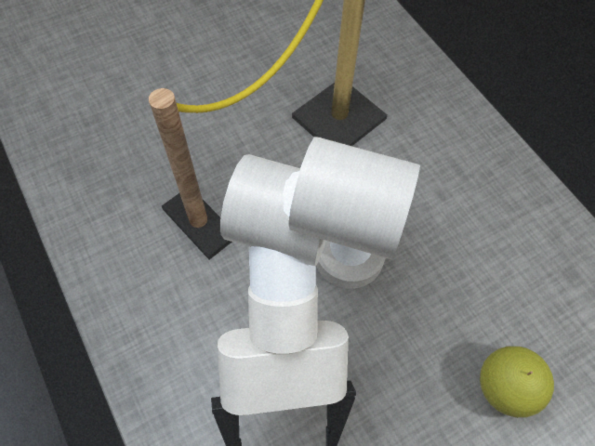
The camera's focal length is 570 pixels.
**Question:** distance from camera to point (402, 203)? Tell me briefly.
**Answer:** 38.3 centimeters.

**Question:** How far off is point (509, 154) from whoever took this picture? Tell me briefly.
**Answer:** 86.8 centimeters, roughly.

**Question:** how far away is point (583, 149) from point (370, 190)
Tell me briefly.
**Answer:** roughly 151.1 centimeters

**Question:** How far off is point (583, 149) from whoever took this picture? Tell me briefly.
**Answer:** Maybe 165.9 centimeters.

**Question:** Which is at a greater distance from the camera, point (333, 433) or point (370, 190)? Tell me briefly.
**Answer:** Farther: point (333, 433)

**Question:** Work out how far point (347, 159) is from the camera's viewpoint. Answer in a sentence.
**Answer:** That's 39.5 centimeters.

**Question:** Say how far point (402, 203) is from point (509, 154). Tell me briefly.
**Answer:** Estimated: 55.6 centimeters.

